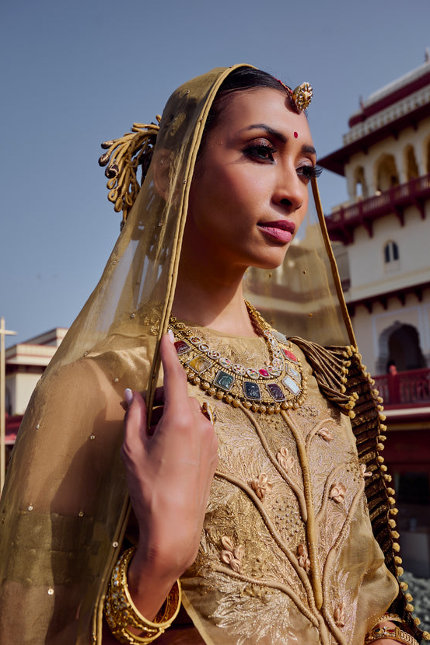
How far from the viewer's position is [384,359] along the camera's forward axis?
1319 cm

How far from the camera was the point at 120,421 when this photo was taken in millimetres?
1107

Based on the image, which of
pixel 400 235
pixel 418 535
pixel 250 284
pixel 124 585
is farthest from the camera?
pixel 400 235

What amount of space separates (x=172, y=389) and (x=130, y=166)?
800 mm

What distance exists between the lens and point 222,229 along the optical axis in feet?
4.33

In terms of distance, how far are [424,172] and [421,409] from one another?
598cm

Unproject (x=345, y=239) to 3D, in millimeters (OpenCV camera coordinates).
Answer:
(3450, -2174, 14255)

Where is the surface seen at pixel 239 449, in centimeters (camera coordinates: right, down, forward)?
(5, 29, 119)

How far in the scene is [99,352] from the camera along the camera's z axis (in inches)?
47.8

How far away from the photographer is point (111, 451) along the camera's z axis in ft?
3.53

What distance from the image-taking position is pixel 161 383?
1.22 m

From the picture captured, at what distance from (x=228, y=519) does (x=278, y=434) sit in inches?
10.1

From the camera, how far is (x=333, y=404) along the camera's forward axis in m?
1.52

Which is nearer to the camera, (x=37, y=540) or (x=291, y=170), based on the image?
(x=37, y=540)

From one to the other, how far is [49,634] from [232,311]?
91cm

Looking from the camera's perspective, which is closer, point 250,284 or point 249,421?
point 249,421

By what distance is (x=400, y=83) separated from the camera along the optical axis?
15043mm

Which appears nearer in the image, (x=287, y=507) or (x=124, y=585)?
(x=124, y=585)

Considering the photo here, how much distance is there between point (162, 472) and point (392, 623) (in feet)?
2.82

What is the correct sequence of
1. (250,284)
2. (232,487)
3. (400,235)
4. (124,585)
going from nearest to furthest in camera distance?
(124,585) < (232,487) < (250,284) < (400,235)

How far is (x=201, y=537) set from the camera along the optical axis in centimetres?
109

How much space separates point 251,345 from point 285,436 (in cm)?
29

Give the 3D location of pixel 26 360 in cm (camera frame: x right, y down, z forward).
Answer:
(-854, 177, 2442)
